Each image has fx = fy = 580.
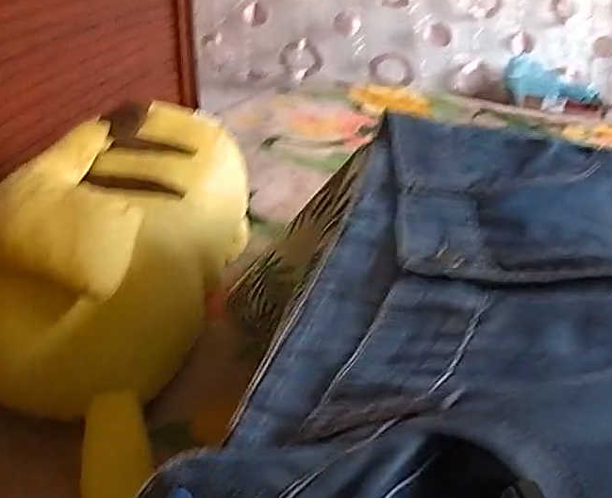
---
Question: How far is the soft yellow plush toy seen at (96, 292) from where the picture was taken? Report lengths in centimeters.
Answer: Approx. 37.9 cm

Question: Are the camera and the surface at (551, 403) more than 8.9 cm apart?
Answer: Yes

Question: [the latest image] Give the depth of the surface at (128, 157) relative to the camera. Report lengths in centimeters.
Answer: Approx. 53.0 cm

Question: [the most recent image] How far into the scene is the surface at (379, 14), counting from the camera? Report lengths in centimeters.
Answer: Approx. 180.5 cm

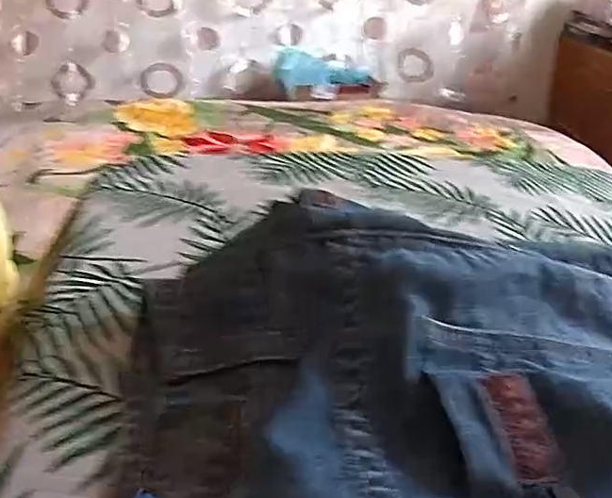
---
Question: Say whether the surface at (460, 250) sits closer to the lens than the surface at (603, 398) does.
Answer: No

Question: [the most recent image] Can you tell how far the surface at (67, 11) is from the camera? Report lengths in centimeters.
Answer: Approx. 169.4 cm

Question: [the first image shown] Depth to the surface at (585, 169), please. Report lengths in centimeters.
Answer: Approx. 37.5 cm

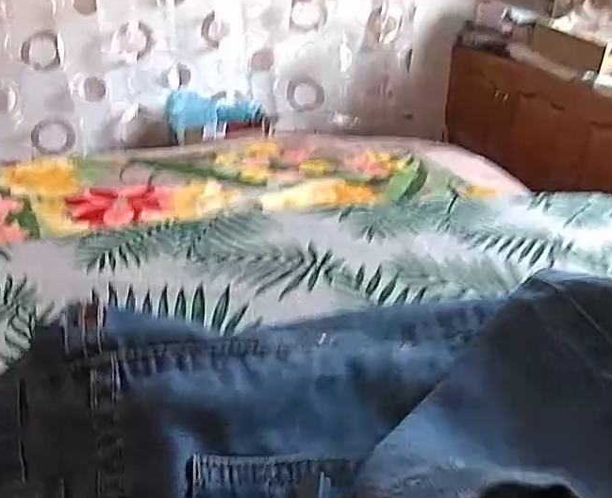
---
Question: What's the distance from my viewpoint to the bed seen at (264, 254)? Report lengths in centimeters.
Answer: Approx. 38.7 cm

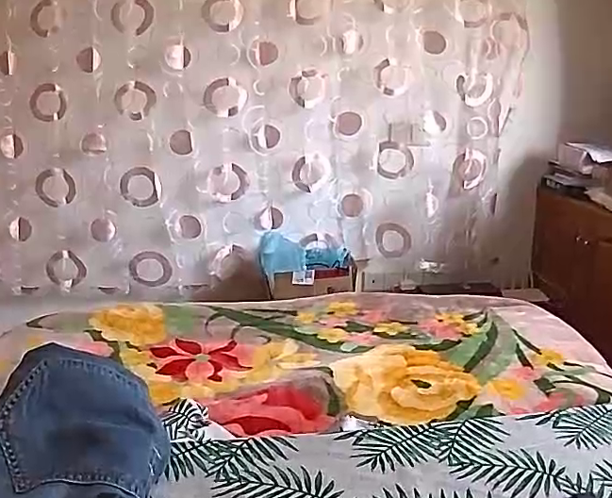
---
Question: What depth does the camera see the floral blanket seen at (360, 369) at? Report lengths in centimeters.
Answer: Approx. 111.0 cm

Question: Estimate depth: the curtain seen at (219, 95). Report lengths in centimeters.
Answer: Approx. 190.1 cm

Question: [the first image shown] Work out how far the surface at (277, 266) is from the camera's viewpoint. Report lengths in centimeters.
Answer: Approx. 51.9 cm

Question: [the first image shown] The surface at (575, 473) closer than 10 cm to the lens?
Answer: No

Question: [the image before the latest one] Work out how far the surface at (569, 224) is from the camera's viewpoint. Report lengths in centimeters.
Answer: Approx. 47.0 cm

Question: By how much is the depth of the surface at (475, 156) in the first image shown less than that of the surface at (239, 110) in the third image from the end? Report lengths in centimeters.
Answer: 89.2 cm

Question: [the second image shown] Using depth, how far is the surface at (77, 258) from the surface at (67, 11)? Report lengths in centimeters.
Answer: Approx. 172.6 cm

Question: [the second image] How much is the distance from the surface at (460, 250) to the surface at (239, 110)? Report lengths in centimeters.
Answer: Approx. 109.9 cm

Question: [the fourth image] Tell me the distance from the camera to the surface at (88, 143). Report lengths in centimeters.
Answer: Approx. 186.8 cm

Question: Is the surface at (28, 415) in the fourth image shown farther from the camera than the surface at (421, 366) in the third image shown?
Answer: Yes

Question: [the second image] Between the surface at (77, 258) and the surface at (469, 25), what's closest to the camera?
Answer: The surface at (77, 258)

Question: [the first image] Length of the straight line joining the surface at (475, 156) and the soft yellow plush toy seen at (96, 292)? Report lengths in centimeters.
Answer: Approx. 27.3 cm

